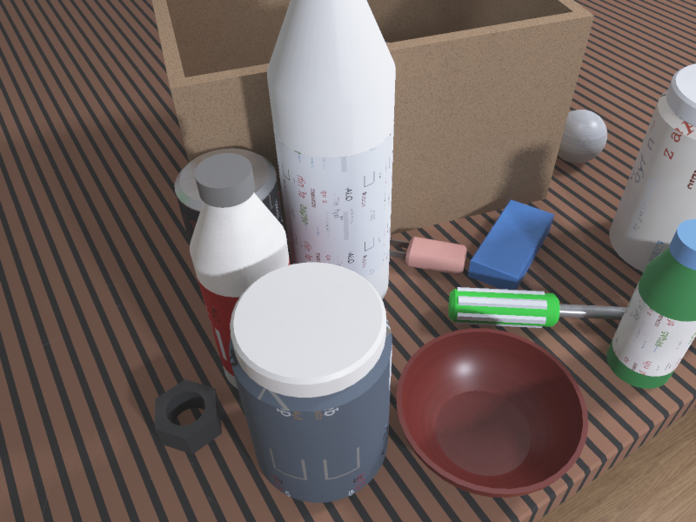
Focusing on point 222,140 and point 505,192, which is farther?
point 505,192

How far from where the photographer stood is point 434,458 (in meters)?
0.379

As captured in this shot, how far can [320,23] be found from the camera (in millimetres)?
325

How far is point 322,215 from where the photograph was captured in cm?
40.0

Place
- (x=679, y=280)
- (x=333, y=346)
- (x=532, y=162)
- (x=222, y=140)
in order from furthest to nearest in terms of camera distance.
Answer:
1. (x=532, y=162)
2. (x=222, y=140)
3. (x=679, y=280)
4. (x=333, y=346)

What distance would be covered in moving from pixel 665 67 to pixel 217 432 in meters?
0.651

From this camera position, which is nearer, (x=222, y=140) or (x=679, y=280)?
(x=679, y=280)

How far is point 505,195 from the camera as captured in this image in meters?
0.546

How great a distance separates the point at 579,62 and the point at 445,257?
179 mm

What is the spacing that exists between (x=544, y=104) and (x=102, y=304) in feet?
1.250

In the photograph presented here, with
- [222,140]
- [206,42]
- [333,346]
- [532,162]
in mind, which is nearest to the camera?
[333,346]

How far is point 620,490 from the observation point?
1112mm

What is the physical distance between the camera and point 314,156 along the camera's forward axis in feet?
1.206

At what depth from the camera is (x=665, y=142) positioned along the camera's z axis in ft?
1.396

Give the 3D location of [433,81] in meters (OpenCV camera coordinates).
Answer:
(0.061, -0.128, 0.442)

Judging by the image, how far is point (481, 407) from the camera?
0.412 m

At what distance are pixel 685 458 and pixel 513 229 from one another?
0.897 metres

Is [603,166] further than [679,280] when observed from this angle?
Yes

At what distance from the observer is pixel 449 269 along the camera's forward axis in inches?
19.44

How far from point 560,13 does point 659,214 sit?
166mm

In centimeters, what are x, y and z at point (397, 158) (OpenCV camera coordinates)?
(3.8, -7.9, 48.1)

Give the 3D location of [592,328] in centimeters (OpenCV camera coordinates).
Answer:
(18.2, 5.0, 46.1)

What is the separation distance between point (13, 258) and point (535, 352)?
429mm
